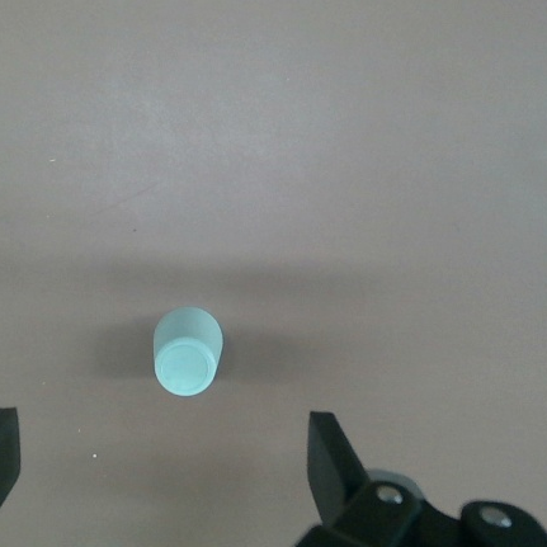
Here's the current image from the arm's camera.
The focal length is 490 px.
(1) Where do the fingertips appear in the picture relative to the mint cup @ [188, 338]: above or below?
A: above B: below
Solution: B
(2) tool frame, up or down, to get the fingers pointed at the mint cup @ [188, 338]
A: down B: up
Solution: A
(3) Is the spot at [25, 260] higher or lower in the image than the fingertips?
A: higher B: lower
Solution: A
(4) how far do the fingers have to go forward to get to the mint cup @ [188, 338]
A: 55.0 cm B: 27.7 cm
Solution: B
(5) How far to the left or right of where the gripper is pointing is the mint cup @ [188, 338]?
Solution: Right: 0.2 cm
